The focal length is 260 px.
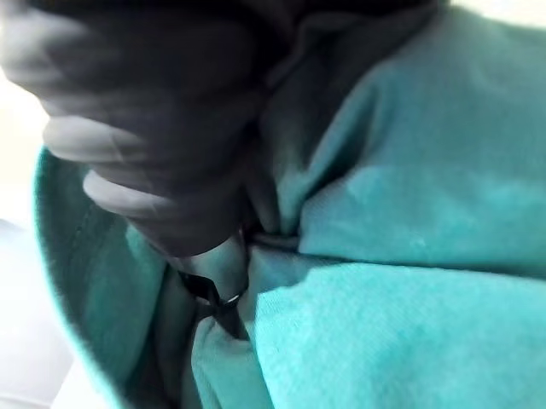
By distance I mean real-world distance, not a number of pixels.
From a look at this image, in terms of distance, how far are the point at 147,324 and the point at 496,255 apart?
99mm

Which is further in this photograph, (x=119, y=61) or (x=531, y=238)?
(x=531, y=238)

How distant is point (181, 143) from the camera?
0.052 metres

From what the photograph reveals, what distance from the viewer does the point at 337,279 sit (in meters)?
0.064

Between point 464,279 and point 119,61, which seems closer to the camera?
point 119,61

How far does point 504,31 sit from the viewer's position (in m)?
0.072

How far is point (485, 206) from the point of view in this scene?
0.065 m

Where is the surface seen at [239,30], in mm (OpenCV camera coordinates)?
(-5, -35, 48)

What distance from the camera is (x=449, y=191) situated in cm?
6.6

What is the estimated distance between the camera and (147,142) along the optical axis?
50mm

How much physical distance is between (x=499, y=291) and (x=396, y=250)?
2.2 centimetres

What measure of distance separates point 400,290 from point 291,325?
0.027m

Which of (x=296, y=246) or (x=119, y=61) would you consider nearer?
(x=119, y=61)

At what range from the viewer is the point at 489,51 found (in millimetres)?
72

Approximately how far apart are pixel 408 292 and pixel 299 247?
0.028 meters

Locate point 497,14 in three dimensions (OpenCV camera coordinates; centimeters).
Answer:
(6.8, -5.9, 7.3)

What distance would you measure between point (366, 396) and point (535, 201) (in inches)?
2.45

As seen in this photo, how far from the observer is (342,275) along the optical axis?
0.064 m

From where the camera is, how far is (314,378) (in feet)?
0.190

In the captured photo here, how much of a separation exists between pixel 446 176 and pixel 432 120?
0.016 m

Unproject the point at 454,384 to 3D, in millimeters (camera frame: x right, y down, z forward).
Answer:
(38, 35, 52)
